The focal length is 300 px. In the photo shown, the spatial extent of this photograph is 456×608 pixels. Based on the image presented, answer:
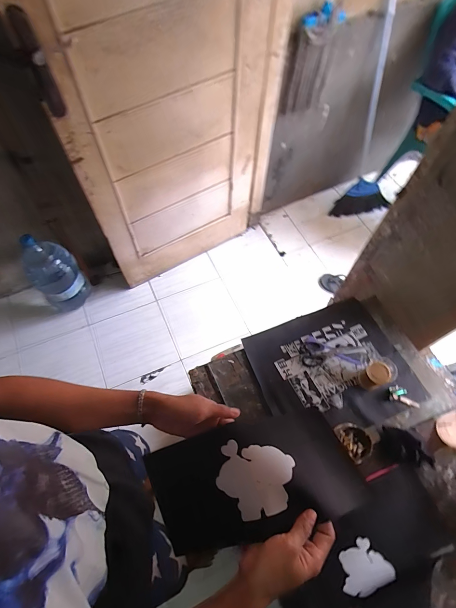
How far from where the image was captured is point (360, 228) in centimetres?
196.0

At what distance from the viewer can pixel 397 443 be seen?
736 mm

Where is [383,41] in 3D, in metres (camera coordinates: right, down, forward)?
(0.647, -1.081, 1.482)

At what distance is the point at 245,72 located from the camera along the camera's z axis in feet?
3.884

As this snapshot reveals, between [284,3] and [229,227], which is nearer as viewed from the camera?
[284,3]

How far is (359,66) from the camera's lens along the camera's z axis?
1.518m

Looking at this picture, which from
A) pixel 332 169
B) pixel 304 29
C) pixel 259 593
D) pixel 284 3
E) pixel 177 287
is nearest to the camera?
pixel 259 593

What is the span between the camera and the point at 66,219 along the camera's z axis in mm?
1308

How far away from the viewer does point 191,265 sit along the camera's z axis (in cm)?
184.6

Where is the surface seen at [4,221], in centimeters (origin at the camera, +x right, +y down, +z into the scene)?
(-96.2, -34.2, 128.1)

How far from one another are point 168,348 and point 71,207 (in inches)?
30.17

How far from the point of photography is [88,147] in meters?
1.049

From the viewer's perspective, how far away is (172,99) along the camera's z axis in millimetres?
1132

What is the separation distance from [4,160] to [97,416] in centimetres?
114.0

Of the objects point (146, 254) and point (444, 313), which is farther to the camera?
point (146, 254)

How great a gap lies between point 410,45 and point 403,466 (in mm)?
1749

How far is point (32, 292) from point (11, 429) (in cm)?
166.7

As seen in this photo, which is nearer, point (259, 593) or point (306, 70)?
point (259, 593)

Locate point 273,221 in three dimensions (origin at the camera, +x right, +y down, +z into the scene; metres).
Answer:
(0.274, -0.495, 2.010)

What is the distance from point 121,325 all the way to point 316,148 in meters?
1.462

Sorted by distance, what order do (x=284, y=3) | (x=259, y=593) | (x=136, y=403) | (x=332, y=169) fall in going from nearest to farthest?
1. (x=259, y=593)
2. (x=136, y=403)
3. (x=284, y=3)
4. (x=332, y=169)

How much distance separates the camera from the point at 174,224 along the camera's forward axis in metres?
1.543

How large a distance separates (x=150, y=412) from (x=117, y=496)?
17.3 cm
